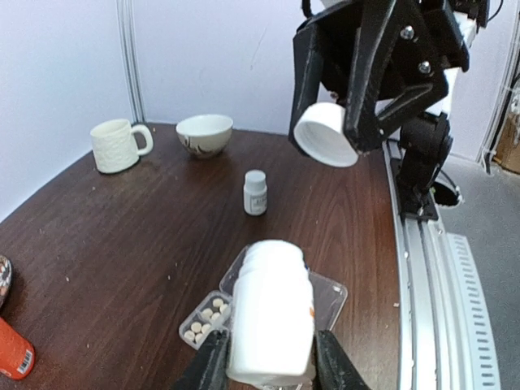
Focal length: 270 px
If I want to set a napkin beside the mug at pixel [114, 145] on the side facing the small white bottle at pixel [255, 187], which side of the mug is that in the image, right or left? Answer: right
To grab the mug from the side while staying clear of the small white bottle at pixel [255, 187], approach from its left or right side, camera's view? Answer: left
